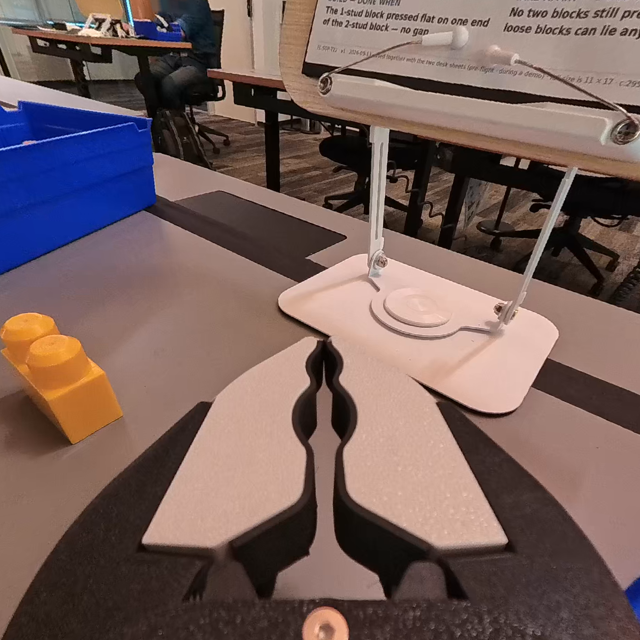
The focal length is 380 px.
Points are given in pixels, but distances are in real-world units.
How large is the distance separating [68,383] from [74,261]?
254 mm

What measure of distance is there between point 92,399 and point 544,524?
0.234 meters

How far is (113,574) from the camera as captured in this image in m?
0.056

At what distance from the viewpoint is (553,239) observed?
2.044 meters

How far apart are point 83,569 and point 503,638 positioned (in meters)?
0.062

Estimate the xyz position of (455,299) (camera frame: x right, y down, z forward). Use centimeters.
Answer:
(13.3, -1.7, 37.7)

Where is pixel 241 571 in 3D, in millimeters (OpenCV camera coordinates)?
(-12, 39, 55)

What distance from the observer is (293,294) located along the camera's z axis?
37.1cm

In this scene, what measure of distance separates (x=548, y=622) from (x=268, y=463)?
2.06 inches

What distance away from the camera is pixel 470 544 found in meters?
0.059

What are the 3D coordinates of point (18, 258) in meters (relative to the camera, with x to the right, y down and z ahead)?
(-0.298, -0.057, 0.391)

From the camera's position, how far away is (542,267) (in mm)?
2170

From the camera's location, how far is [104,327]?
0.319 meters

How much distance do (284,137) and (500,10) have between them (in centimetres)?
500.5

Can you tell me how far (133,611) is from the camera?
5.1cm

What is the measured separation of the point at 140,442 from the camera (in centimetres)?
22.4

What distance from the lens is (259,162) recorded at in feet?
12.288
